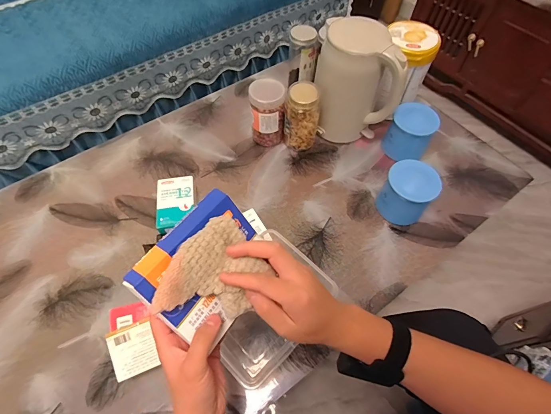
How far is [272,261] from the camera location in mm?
334

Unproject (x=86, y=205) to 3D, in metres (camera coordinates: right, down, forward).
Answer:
(-0.417, -0.004, 0.697)

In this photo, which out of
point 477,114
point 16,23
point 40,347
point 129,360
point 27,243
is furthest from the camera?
point 477,114

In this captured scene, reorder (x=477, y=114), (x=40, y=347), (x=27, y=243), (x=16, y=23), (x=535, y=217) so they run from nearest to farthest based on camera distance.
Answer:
(x=40, y=347) → (x=27, y=243) → (x=16, y=23) → (x=535, y=217) → (x=477, y=114)

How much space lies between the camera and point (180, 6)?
47.93 inches

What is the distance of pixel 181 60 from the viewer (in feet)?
4.059

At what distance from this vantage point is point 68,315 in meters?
0.581

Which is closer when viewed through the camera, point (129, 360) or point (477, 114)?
point (129, 360)

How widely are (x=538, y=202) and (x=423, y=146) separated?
0.952 m

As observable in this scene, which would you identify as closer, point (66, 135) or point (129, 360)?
point (129, 360)

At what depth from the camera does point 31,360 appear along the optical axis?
0.541m

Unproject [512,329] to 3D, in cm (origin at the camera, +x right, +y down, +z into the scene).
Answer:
(64.0, 33.0, 85.2)

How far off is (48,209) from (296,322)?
641 mm

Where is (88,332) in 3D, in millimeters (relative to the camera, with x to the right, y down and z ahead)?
(-336, 224, 567)

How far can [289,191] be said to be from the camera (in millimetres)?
735

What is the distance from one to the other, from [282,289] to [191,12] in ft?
4.109

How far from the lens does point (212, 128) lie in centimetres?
82.4

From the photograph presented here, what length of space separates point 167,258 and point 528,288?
1259 mm

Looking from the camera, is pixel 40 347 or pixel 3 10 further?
pixel 3 10

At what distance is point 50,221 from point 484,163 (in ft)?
3.328

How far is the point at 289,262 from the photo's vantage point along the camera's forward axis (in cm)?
33.8

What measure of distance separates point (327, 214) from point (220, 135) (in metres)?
0.346

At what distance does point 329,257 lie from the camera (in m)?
0.648
